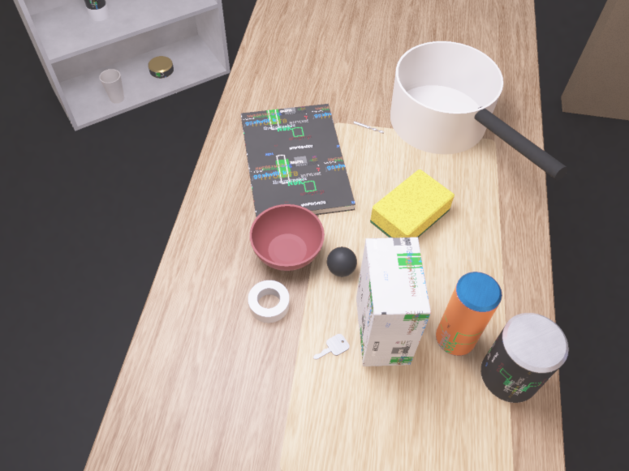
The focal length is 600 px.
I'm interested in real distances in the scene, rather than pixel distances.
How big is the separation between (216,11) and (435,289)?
1.447 metres

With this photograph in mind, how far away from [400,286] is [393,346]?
0.094 meters

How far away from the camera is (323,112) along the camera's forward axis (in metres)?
1.018

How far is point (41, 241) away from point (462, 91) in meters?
1.261

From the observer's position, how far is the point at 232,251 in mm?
874

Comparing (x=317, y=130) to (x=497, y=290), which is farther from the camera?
(x=317, y=130)

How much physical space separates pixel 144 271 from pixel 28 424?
47.5cm

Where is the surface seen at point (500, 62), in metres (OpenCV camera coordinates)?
(0.348, -0.325, 1.123)

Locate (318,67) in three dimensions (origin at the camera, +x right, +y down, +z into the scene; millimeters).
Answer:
(7, -310, 1104)

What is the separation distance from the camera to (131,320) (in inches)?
62.31

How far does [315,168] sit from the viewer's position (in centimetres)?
94.8

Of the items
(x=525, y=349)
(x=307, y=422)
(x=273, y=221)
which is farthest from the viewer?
(x=273, y=221)

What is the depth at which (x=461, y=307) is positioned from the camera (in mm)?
694

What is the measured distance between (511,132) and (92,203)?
133.0 centimetres

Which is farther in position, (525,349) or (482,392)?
(482,392)

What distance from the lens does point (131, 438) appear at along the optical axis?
72.2 cm

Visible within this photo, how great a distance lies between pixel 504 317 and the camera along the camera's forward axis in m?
0.822

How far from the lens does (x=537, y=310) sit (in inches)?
32.71

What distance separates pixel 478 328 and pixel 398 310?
125 millimetres

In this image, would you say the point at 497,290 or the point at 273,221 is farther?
the point at 273,221

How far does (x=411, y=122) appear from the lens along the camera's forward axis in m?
0.961

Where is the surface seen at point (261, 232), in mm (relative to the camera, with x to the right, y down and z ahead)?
(-76, -5, 868)

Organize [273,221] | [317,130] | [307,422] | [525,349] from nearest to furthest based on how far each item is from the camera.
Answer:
[525,349] < [307,422] < [273,221] < [317,130]
